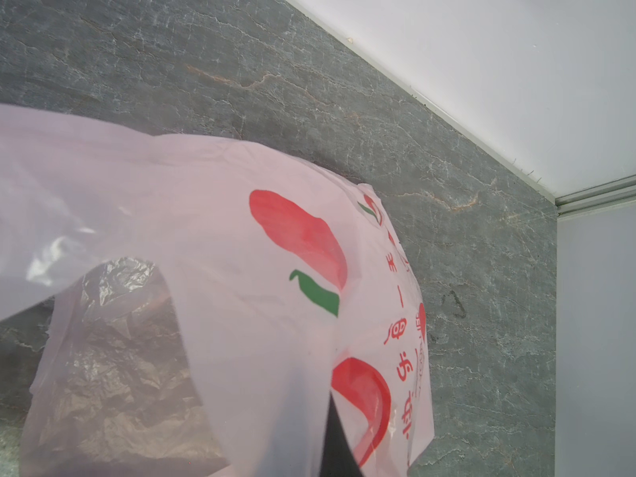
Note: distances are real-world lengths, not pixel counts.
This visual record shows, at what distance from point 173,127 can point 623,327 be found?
2.323 feet

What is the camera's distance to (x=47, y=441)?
7.71 inches

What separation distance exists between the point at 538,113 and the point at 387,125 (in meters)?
0.269

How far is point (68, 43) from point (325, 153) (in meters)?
0.309

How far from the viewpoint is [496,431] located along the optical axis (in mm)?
395

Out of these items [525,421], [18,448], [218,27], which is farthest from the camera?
[525,421]

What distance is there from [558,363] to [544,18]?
49.7 centimetres

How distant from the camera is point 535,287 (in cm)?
49.6

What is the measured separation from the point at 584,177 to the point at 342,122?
0.517m

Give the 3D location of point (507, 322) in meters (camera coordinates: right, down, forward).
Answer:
(0.302, 0.126, 0.448)

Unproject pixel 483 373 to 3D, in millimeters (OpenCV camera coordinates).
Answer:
(239, 183, 406)

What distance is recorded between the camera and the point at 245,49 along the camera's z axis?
1.162ft

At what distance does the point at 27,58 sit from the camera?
25.2 centimetres

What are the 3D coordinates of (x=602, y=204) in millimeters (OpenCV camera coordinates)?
(555, -63, 550)

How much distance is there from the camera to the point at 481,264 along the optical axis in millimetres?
452

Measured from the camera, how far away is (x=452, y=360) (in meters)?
0.388

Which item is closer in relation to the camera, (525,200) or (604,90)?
(604,90)

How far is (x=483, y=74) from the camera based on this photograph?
441 mm

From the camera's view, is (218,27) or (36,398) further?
(218,27)

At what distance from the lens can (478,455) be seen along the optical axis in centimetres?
37.4

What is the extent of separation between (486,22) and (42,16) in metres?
0.548

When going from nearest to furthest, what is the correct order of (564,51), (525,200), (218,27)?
(218,27), (564,51), (525,200)

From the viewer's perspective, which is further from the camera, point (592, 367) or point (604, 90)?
point (592, 367)
